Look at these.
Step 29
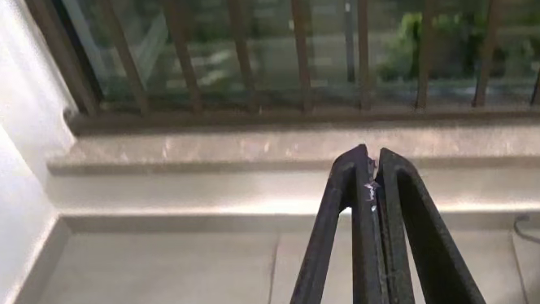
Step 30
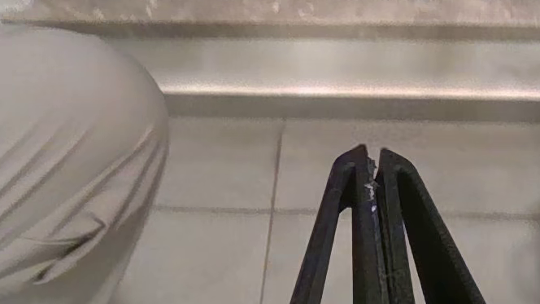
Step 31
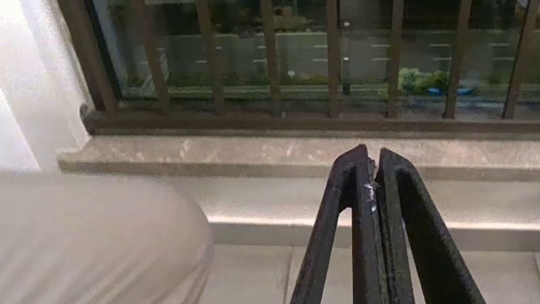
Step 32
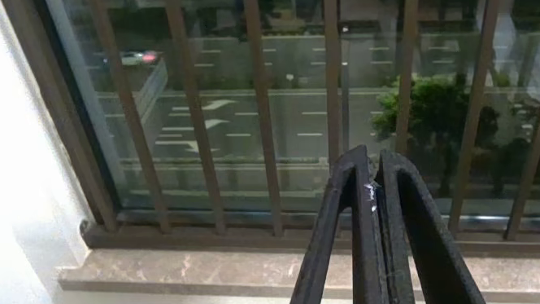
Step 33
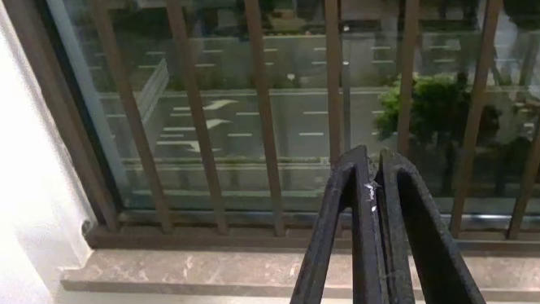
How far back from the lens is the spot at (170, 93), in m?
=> 1.020 m
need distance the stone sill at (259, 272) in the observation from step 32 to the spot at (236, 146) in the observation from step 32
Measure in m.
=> 0.285 m
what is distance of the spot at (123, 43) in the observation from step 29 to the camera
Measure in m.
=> 1.153 m
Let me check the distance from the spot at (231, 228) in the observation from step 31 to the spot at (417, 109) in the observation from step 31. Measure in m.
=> 0.517 m
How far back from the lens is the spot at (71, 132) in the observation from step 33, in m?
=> 1.098 m
